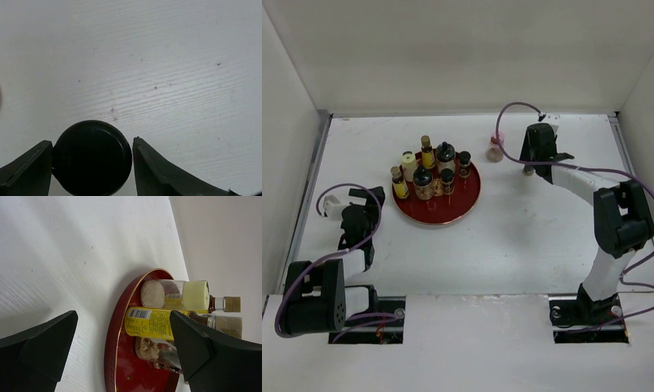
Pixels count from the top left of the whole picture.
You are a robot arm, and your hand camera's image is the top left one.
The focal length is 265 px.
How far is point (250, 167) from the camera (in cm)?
22.9
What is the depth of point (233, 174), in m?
0.229
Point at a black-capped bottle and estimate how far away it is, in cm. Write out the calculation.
Location: (91, 162)
Opposite edges: (59, 137), (124, 183)
Apparent span = √((124 − 59)² + (183 − 137)²) = 80 px
Actual span ≈ 4.0 cm
Depth = focal length × actual span ÷ apparent span = 265 × 4.0 ÷ 80 = 13.2 cm
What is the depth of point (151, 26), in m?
0.247
